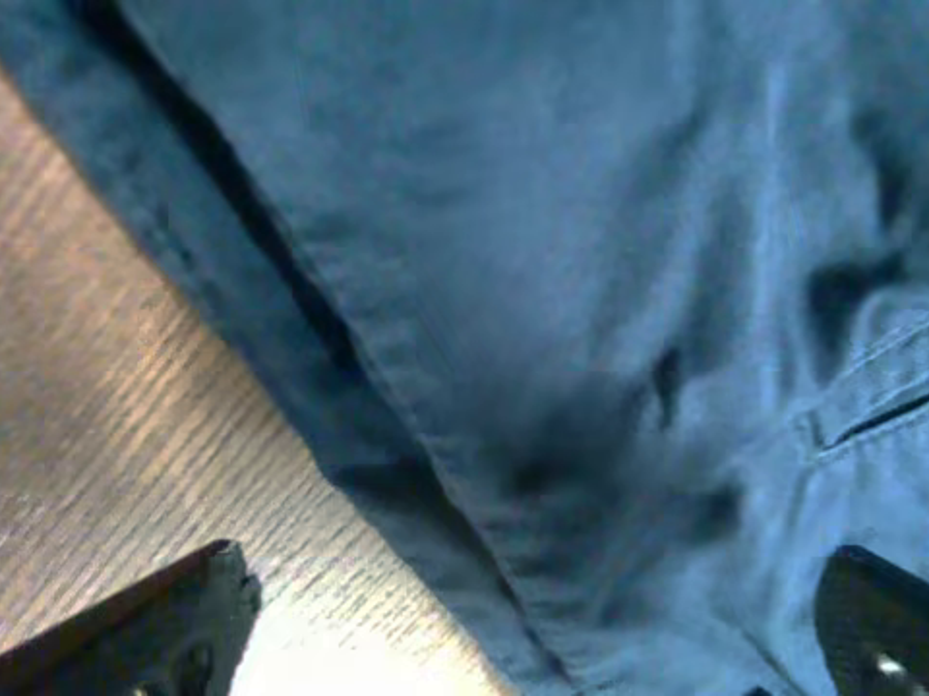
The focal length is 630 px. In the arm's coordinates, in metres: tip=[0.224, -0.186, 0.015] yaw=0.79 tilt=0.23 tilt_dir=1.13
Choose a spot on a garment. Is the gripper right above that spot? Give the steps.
Garment: pixel (670, 273)
Where the gripper would land: (502, 478)
Error right in the picture ~ 0.032 m
Error up in the picture ~ 0.039 m
Picture right, in the arm's axes = (cos(yaw), sin(yaw)) = (cos(0.79), sin(0.79)) = (0.704, 0.710)
Picture up, in the arm's axes = (-sin(yaw), cos(yaw)) = (-0.710, 0.704)
Move = error right * picture right + error up * picture up = 0.032 * (0.704, 0.710) + 0.039 * (-0.710, 0.704) = (-0.005, 0.050) m
Target = tip + move = (0.224, -0.186) + (-0.005, 0.050) = (0.219, -0.136) m
Distance to move = sqrt((-0.005)**2 + 0.050**2) = 0.050 m
Lined up (within 0.02 m)? 0.050 >= 0.02, so no
